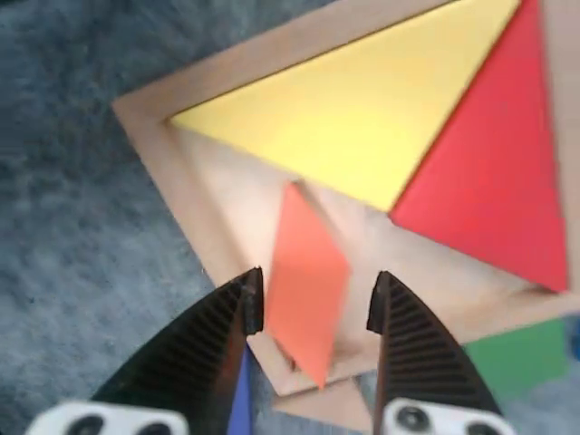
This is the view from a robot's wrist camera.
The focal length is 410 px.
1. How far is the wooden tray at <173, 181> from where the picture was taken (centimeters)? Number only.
12.9
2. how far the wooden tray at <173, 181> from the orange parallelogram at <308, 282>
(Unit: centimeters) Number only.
5.7
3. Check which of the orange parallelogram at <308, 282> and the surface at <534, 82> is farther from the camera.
orange parallelogram at <308, 282>
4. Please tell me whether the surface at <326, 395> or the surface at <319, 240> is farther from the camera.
surface at <326, 395>
